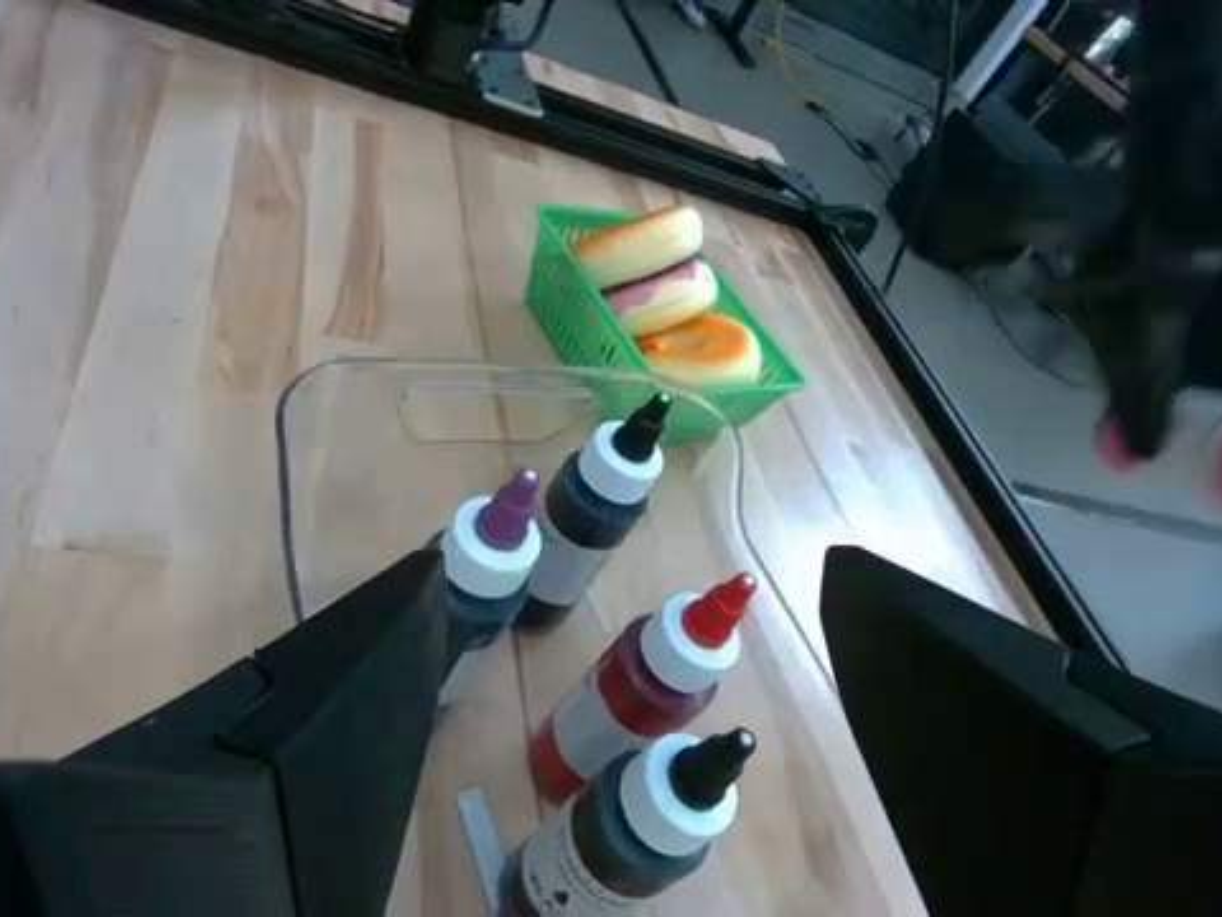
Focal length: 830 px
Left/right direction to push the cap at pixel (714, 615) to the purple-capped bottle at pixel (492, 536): left.
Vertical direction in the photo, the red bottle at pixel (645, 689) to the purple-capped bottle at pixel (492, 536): up.
